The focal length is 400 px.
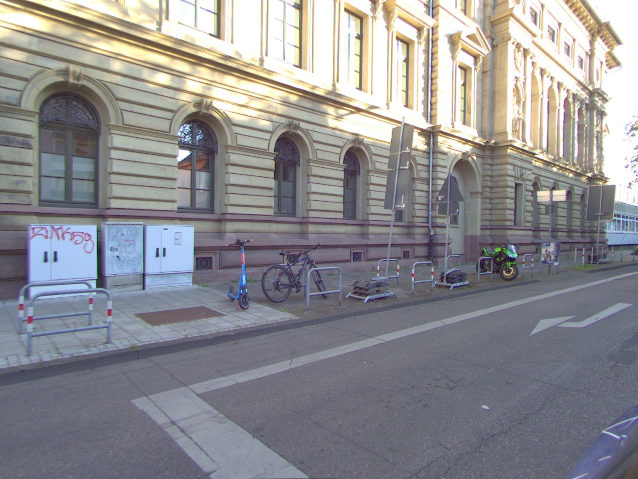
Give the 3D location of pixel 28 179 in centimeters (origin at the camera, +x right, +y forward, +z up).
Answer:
(-574, 751, 113)

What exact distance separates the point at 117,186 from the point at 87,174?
0.88m

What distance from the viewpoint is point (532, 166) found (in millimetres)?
21594

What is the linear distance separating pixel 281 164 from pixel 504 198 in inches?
461

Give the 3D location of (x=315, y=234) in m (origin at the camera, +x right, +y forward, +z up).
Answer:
(-0.13, 12.77, 0.15)

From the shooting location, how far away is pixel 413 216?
16941 millimetres

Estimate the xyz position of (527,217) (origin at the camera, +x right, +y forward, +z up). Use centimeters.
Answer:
(1090, 2143, 110)

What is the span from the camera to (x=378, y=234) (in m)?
15.0

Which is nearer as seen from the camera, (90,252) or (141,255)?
(90,252)

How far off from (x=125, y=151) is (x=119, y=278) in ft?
9.13

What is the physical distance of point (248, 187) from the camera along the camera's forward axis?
36.3 feet

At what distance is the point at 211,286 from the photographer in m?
9.17

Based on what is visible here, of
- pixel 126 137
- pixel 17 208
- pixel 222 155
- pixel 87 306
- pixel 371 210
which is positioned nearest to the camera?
pixel 87 306

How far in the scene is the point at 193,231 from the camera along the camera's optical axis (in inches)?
367

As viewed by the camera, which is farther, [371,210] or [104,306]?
[371,210]

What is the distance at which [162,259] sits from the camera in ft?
28.9

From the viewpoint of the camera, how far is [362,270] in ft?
45.8

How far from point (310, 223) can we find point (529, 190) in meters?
14.6

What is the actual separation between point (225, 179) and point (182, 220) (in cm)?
158

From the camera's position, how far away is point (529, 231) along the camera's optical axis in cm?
2147

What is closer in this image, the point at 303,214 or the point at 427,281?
the point at 427,281

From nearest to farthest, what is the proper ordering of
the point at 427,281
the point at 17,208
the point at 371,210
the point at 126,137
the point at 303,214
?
the point at 17,208
the point at 126,137
the point at 427,281
the point at 303,214
the point at 371,210

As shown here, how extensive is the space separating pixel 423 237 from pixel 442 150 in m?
3.76
